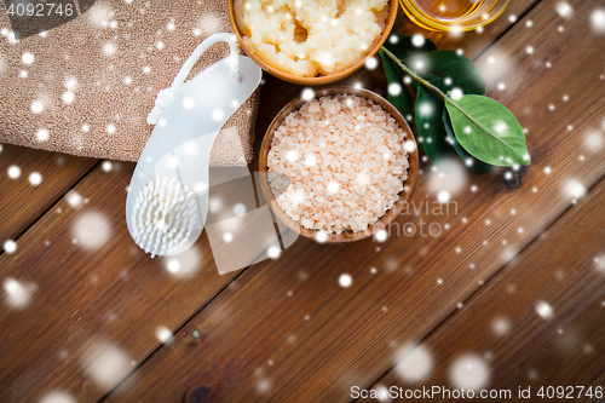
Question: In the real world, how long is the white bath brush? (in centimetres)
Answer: 16.7 centimeters

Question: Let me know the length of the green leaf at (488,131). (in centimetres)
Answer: 6.9 centimeters

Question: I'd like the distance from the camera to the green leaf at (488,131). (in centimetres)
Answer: 29.0 centimeters

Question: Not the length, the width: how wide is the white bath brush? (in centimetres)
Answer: 4.6 centimeters

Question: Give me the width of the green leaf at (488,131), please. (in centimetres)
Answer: 3.9 centimeters

